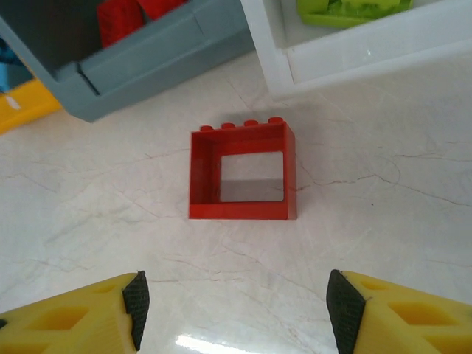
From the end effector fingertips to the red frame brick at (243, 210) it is 3.2 inches.
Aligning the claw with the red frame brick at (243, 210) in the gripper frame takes 0.2 inches right and 0.8 inches down.
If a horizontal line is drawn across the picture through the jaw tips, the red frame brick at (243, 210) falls above it.
